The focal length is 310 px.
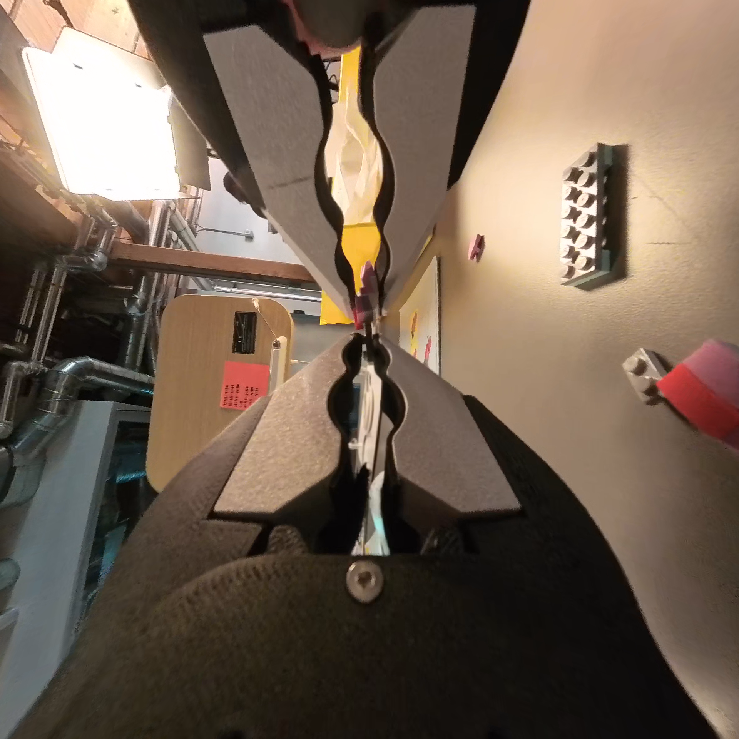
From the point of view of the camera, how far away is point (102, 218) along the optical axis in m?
2.52

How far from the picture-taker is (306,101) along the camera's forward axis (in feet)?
0.28

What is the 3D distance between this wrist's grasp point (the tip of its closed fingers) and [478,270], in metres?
0.10

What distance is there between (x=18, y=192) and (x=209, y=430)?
2.99m

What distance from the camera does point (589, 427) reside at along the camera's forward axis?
0.372 ft

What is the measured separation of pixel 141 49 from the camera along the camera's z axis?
341.2 cm

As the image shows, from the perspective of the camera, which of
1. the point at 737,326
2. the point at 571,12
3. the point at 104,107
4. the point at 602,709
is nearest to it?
the point at 602,709

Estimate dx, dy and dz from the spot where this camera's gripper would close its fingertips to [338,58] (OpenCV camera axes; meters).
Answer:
(-0.043, -0.412, 0.274)

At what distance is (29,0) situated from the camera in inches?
90.61

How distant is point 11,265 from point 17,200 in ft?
1.80

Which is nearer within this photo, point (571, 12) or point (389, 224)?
point (389, 224)

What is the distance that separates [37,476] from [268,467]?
11.205 feet

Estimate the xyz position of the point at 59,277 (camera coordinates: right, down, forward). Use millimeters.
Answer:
(-2420, -718, 2424)

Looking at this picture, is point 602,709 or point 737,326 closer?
point 602,709

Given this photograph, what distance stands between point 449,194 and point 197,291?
4.66 metres

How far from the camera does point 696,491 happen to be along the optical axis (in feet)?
0.27

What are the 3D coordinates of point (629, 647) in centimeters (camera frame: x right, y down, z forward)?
(3.9, 4.2, 4.7)

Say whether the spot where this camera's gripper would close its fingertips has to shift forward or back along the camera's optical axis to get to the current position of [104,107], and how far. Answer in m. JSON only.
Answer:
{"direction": "forward", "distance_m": 0.452}

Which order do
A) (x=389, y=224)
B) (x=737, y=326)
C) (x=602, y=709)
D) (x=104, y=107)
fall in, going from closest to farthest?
(x=602, y=709) < (x=737, y=326) < (x=389, y=224) < (x=104, y=107)

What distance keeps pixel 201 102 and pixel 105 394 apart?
375.0 cm

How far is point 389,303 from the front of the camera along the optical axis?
5.70 inches

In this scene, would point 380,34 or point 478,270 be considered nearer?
point 380,34

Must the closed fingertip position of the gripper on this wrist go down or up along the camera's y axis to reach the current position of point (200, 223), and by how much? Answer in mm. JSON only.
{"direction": "up", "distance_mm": 2324}

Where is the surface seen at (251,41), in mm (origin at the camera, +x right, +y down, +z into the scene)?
(-28, -79, 75)

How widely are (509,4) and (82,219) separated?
3711mm

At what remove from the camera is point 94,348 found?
3.09 m

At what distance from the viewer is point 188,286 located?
4.14 meters
